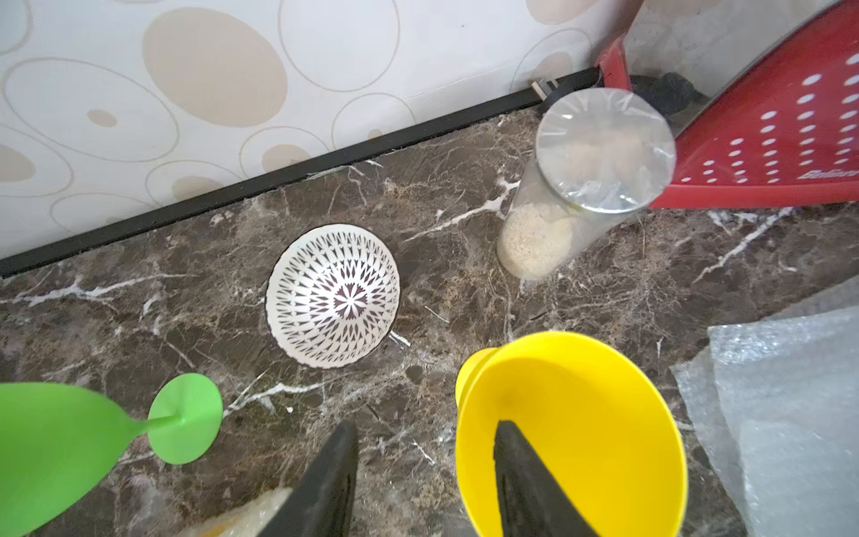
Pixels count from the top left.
what sideways move puts the gripper in line with the small white lattice bowl located at <332, 295>? (in centimeters)

8.9 to the left

How far away along the pointing direction is the small white lattice bowl located at <332, 295> from the gripper fingertips? (in centimeters) Leave out the unit.

18.5

